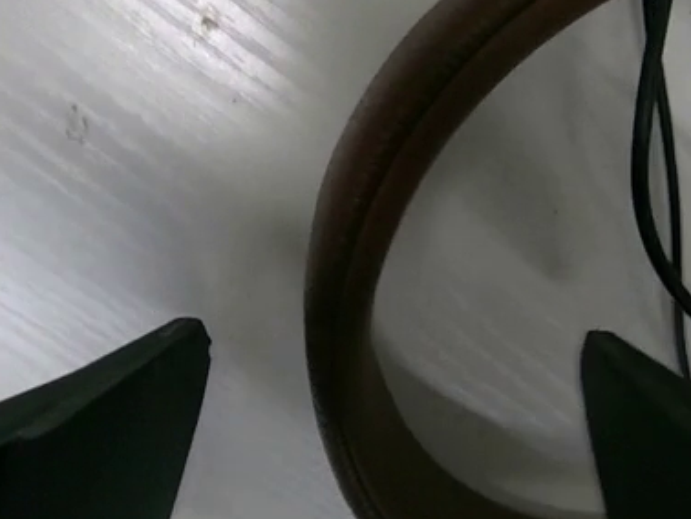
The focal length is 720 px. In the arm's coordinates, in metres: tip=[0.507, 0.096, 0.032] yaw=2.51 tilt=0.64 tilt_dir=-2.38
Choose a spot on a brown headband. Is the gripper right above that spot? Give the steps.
Brown headband: pixel (355, 364)
Going straight down, the gripper lands at: (384, 318)
Offset right in the image ≈ -0.009 m
Offset up in the image ≈ 0.005 m, ignoring height (the point only appears below the landing spot because of the viewpoint)
Image right, in the arm's axes = (cos(yaw), sin(yaw)) = (cos(2.51), sin(2.51)) = (-0.807, 0.590)
Image up, in the arm's axes = (-sin(yaw), cos(yaw)) = (-0.590, -0.807)
Move = offset right × image right + offset up × image up = -0.009 × (-0.807, 0.590) + 0.005 × (-0.590, -0.807) = (0.004, -0.009) m
New position = tip + move = (0.507, 0.096) + (0.004, -0.009) = (0.511, 0.087) m
Length of the move = √(0.004² + (-0.009)²) = 0.010 m
Lined up (within 0.02 m)? 0.010 < 0.02, so yes
